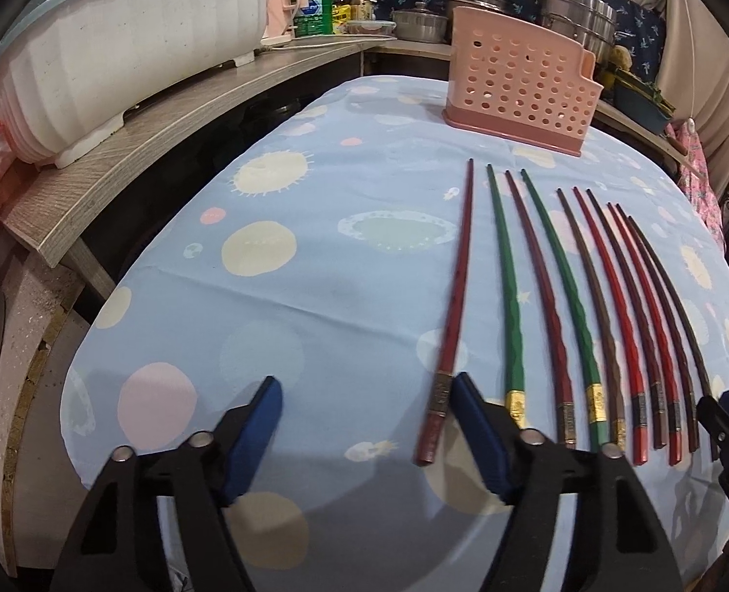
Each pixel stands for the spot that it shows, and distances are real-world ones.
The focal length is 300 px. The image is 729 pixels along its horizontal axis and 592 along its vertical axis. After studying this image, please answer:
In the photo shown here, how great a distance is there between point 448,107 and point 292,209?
0.24m

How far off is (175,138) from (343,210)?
147 mm

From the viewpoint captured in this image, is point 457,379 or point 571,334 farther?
point 571,334

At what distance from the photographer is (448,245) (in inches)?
6.71

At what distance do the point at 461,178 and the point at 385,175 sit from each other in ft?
0.20

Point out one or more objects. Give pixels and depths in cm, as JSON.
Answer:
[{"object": "dark red chopstick", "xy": [448, 324], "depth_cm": 13.9}]

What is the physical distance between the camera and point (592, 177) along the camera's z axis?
0.782 ft

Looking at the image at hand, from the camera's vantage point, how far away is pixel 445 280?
0.15 metres

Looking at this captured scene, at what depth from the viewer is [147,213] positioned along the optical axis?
45.9 centimetres

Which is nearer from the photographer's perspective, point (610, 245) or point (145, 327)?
point (145, 327)

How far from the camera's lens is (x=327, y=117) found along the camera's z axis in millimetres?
291

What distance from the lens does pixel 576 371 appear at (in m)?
0.12

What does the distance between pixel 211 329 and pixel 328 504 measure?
0.326 feet

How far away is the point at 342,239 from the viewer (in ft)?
0.57

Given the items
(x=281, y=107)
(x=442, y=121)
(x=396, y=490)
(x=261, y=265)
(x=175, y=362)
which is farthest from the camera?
(x=281, y=107)

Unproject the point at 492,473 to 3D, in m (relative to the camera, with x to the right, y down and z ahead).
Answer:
(0.036, 0.050, 0.068)

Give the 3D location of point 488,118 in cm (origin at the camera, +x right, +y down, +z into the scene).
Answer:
(13.7, -19.7, 26.9)

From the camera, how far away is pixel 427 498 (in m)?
0.09
